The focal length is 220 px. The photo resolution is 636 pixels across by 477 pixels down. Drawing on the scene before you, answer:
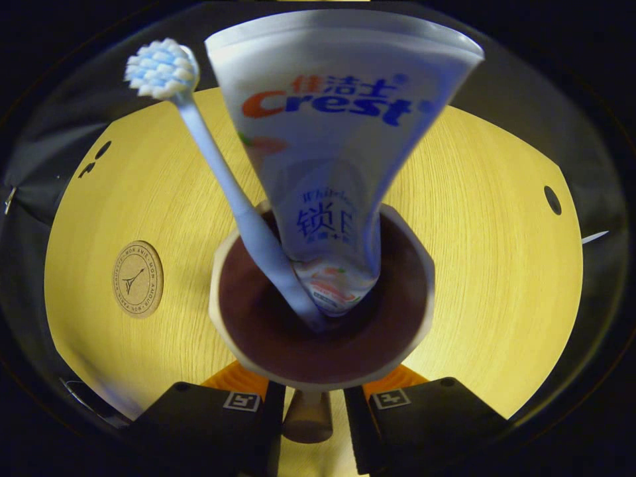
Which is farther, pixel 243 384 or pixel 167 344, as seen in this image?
pixel 167 344

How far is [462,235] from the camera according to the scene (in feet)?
0.541

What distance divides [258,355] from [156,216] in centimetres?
20.4

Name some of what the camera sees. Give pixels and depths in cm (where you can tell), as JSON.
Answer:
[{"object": "beige cup", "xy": [322, 378], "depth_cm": 6.0}, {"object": "wooden table", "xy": [479, 265], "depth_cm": 15.7}, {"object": "blue-and-white toothbrush", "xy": [214, 159]}, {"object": "white toothpaste tube", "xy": [334, 132]}, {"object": "round cork coaster", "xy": [138, 279], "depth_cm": 16.0}]

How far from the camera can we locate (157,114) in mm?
230

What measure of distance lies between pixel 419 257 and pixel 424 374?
15.8 cm

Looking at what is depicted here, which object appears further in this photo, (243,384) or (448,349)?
(448,349)

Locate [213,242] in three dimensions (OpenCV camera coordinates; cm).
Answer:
(-9.1, 0.4, 17.0)

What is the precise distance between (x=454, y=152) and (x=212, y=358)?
346mm

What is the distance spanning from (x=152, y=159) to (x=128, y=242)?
5.07 inches

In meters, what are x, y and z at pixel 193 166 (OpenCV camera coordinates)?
(-0.135, -0.091, 0.192)

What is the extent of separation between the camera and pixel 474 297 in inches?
5.91

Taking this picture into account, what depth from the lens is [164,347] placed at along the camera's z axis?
0.468 feet

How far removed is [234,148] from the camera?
0.197 meters

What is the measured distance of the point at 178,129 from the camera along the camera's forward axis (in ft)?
0.696

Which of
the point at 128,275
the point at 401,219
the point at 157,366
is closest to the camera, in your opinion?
the point at 401,219

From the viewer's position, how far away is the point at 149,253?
0.167m

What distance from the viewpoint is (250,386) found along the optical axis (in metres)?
0.071
